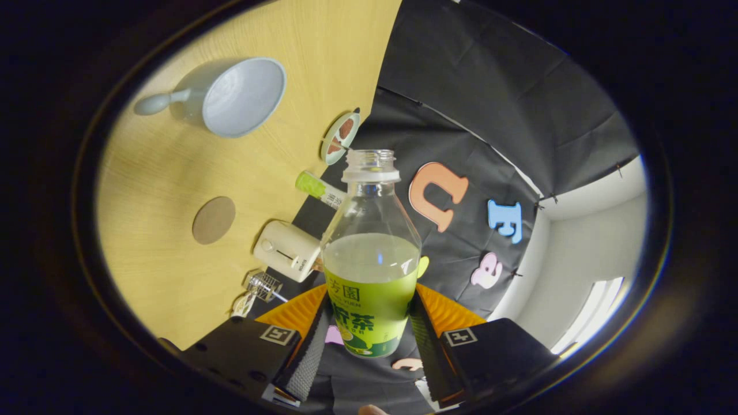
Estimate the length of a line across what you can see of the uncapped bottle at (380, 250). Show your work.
Physical size ≈ 6.0 cm
Edges: (322, 262), (421, 243)
Size in the image = sqrt((421 - 322)^2 + (262 - 243)^2) = 101 px
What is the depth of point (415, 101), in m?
0.77
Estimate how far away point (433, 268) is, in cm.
80.2
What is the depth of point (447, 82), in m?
0.57
